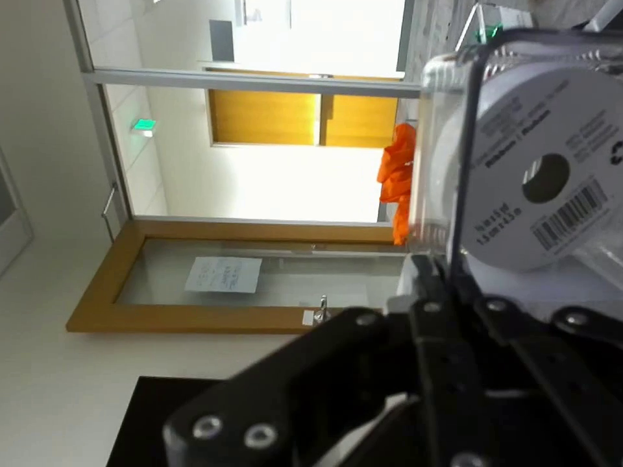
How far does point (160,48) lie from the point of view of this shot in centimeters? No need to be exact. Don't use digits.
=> three hundred twenty-seven centimetres
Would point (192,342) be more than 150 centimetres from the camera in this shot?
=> yes
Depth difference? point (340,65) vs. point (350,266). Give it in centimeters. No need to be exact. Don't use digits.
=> fifty-five centimetres
